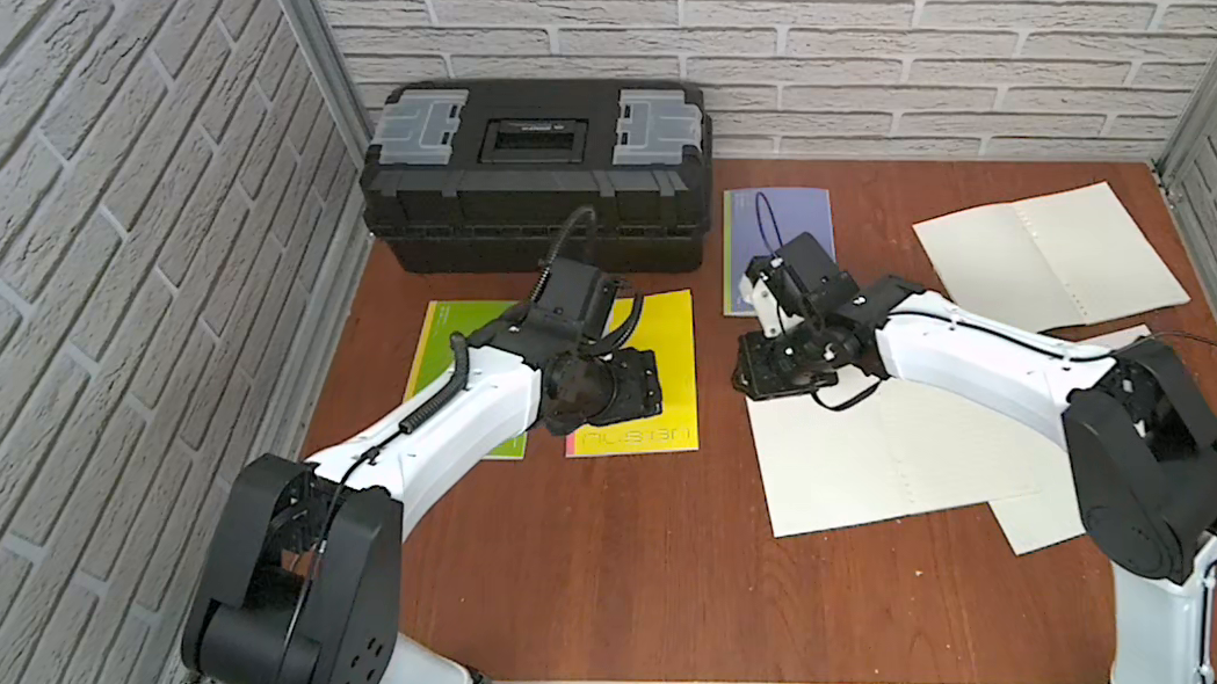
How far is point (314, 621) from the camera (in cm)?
43.7
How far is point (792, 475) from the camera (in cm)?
92.9
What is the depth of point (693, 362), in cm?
101.1
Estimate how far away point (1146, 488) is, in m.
0.51
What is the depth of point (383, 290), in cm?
109.1
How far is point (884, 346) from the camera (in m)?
0.67
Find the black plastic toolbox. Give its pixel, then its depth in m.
(472, 175), 0.971 m
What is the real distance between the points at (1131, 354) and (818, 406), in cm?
32.7
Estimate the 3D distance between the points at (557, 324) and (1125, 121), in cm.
91.9
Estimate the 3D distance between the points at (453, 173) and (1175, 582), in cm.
80.1
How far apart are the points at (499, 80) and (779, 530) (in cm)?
69.3
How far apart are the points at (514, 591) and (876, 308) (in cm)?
48.5
